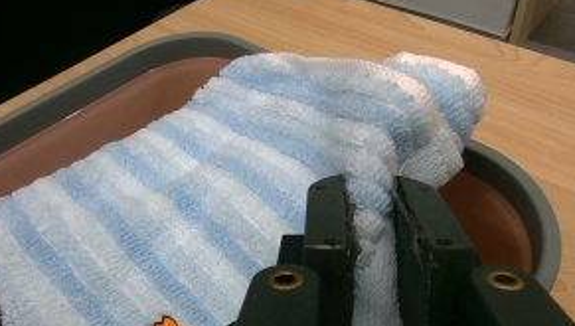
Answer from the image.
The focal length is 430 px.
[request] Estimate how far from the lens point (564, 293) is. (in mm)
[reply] 184
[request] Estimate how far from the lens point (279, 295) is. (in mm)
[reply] 65
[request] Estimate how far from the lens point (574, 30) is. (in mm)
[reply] 1331
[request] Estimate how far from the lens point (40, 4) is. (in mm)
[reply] 1225
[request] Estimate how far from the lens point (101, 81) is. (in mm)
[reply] 199
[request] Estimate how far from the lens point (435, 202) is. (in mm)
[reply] 89
